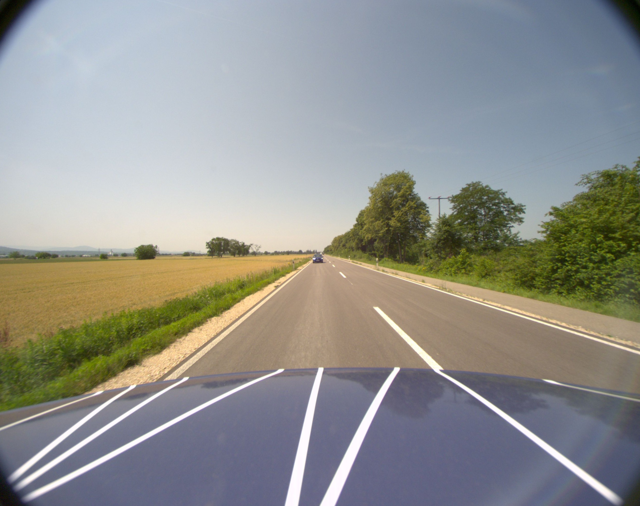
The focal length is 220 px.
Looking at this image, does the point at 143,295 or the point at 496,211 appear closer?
the point at 143,295

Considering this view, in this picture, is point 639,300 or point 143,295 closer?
point 639,300

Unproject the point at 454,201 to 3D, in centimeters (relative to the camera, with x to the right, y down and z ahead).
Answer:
(2832, -1146, 4787)

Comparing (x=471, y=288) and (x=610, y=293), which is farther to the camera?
(x=471, y=288)

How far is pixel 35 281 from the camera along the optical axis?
20.5 meters

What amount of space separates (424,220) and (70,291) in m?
38.8

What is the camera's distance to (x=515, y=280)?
1196cm

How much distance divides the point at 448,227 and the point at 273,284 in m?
20.5

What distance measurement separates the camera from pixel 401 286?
11.2 meters

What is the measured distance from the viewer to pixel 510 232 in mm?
43953

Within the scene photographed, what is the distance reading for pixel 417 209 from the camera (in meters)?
35.7

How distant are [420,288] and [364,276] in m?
5.36

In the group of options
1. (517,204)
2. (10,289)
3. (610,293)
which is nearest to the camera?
(610,293)

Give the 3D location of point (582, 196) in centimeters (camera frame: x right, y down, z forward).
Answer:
(1297, -291, 1118)

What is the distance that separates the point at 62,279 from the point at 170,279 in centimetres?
1079

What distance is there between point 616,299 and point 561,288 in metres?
1.60

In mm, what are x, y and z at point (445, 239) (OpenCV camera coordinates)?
(13839, -1802, 25130)

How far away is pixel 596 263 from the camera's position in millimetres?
7772

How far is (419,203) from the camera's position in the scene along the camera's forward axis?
1535 inches

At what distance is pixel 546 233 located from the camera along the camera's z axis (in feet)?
33.4

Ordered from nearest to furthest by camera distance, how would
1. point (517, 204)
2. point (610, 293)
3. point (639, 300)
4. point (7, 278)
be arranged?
point (639, 300), point (610, 293), point (7, 278), point (517, 204)

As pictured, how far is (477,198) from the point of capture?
4212cm

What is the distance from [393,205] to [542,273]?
29.4 meters
